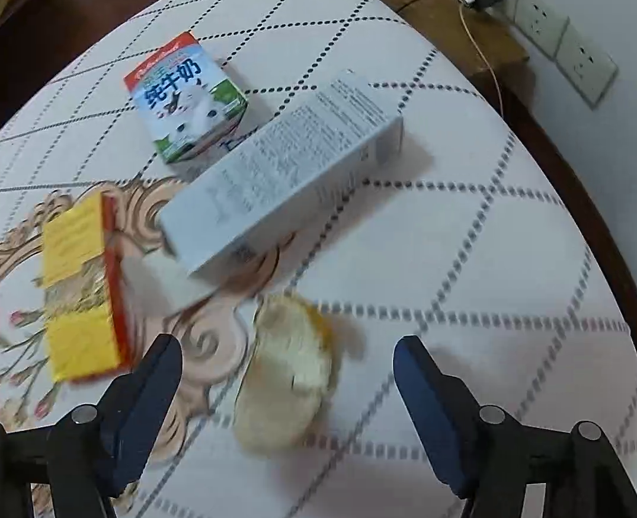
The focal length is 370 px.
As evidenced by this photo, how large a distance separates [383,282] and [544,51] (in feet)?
1.62

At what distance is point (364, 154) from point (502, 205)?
0.07m

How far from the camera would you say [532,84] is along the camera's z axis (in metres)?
0.47

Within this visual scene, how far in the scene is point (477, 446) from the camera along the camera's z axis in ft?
0.23

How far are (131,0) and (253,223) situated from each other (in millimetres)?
1457

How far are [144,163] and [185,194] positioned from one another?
0.247ft

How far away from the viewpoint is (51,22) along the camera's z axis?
45.08 inches

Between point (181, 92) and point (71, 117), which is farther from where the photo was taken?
point (71, 117)

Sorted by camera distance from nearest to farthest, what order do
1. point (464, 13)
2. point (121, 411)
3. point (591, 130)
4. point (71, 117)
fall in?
point (121, 411) < point (71, 117) < point (591, 130) < point (464, 13)

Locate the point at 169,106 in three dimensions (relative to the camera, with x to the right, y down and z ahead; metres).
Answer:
(-0.070, -0.073, 0.153)

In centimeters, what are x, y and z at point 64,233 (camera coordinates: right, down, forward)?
(-14.7, -1.4, 17.5)

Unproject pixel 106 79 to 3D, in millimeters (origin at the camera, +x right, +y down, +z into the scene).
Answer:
(-160, -138, 222)

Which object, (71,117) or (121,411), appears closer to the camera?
(121,411)

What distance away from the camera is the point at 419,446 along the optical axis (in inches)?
5.07

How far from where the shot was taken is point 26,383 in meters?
0.17

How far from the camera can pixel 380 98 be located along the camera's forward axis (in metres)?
0.13

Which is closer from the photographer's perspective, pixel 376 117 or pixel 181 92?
pixel 376 117

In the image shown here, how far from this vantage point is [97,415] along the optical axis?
6.8 centimetres

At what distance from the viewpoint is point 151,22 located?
0.755 feet

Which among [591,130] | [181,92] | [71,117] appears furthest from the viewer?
[591,130]

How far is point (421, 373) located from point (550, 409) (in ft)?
0.27

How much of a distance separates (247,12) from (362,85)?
0.14 metres

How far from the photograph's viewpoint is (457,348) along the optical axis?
0.14 meters
